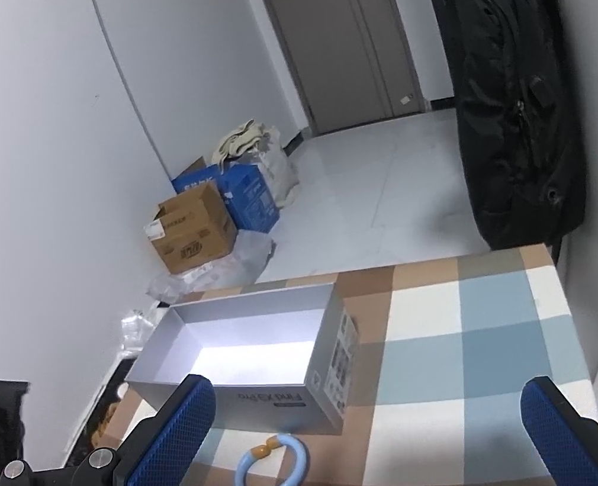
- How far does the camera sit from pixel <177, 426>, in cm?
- I'd say 8.2 centimetres.
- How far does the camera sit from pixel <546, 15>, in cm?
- I'd say 28.8 centimetres.
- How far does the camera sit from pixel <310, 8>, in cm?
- I'd say 208.7 centimetres.
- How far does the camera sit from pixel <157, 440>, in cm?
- I'd say 7.4 centimetres.
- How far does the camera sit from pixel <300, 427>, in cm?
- I'd say 23.2 centimetres.
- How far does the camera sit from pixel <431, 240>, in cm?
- I'd say 106.9 centimetres.
